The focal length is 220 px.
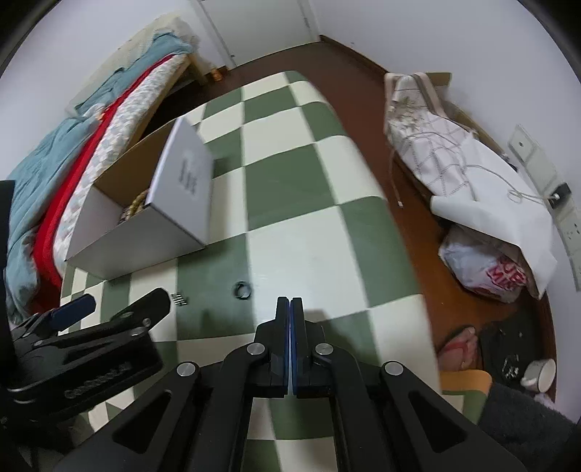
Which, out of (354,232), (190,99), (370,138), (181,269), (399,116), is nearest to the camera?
(354,232)

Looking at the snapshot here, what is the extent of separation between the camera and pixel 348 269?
14.7cm

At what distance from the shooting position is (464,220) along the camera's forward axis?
349 mm

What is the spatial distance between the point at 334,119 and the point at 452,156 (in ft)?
1.354

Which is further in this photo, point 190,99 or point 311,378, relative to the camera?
point 190,99

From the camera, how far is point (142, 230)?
0.485 feet

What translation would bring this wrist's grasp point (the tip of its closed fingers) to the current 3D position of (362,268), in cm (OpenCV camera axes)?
(4.8, -2.2, 1.5)

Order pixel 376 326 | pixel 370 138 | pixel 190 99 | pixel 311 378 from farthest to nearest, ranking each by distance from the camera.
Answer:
pixel 190 99, pixel 370 138, pixel 376 326, pixel 311 378

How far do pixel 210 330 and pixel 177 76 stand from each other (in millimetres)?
1739

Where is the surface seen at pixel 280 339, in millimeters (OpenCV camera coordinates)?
(-3, 37, 84)

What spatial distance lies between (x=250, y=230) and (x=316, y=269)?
0.066m

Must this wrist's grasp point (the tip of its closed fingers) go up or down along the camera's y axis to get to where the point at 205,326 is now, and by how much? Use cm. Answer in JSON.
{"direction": "down", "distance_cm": 2.5}

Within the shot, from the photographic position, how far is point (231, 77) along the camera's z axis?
151.1cm

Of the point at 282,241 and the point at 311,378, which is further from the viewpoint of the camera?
the point at 282,241

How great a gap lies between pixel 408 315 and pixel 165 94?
4.927ft

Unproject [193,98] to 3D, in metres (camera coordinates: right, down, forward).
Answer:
(-0.854, -1.321, 1.537)

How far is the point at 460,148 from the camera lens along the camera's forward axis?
41.1 cm

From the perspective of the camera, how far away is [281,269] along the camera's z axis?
16.1 cm

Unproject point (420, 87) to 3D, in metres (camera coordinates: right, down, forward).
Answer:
(0.373, -0.453, 0.431)

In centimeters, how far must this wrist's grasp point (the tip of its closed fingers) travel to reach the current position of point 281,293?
2.5

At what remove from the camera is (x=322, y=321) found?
0.138 metres

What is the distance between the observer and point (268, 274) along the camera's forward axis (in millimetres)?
162

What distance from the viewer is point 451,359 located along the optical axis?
380 mm

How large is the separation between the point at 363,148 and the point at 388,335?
31.55 inches

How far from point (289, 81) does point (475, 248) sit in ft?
1.714

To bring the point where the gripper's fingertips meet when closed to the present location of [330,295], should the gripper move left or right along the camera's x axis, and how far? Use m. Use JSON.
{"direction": "right", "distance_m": 0.026}

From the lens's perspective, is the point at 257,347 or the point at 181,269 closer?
the point at 257,347
